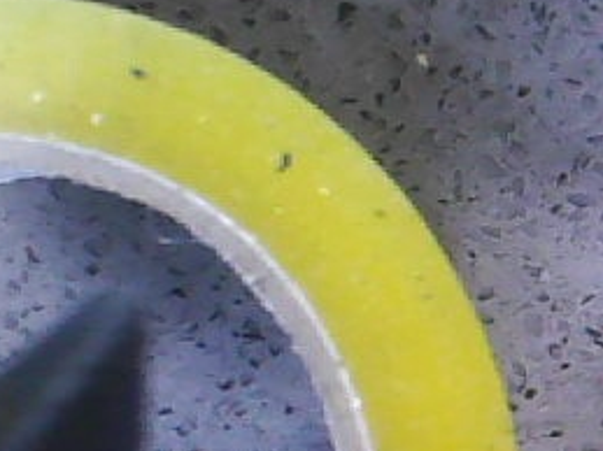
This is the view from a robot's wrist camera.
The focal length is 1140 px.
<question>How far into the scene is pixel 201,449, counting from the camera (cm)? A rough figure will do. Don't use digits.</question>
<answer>sixteen centimetres</answer>
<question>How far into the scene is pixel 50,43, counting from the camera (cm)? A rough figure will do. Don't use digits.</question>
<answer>eleven centimetres</answer>
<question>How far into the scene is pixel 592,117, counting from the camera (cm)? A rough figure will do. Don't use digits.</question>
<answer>sixteen centimetres</answer>
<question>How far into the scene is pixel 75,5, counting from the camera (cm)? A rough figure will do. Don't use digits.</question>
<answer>eleven centimetres</answer>
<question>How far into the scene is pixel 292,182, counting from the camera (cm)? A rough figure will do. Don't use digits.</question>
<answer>eleven centimetres</answer>
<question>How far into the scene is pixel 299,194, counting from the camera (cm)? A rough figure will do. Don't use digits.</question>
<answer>eleven centimetres</answer>
